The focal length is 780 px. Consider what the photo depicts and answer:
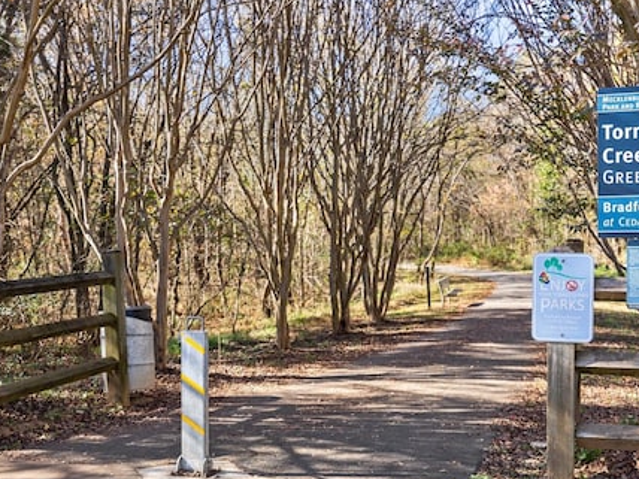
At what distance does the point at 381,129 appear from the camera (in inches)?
728

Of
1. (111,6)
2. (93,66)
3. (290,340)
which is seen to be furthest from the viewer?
(290,340)

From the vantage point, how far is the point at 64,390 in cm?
970

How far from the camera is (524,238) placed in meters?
52.8

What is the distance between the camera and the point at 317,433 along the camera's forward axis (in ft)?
23.8

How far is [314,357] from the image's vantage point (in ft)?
44.9

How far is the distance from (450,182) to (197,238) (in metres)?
14.7

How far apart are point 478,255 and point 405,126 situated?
1478 inches

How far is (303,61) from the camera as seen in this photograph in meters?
14.9

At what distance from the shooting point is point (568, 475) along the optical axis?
5.17 m

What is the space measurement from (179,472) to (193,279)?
49.7ft

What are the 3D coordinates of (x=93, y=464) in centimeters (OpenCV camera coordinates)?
(-181, 181, 631)

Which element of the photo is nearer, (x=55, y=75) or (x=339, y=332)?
(x=55, y=75)

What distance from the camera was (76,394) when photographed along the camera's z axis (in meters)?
9.42

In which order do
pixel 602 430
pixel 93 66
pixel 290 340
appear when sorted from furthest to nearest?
pixel 290 340 > pixel 93 66 > pixel 602 430

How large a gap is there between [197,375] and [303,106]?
9.92 metres

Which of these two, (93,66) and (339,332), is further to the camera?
(339,332)

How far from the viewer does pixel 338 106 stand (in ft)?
56.3

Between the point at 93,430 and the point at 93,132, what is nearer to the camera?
the point at 93,430

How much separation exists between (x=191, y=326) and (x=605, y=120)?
3553 millimetres

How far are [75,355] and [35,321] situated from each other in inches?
56.8

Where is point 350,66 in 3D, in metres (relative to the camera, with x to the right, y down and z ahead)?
(0.67, -3.72, 16.85)

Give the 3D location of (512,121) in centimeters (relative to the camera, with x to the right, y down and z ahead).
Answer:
(319, -195, 1273)
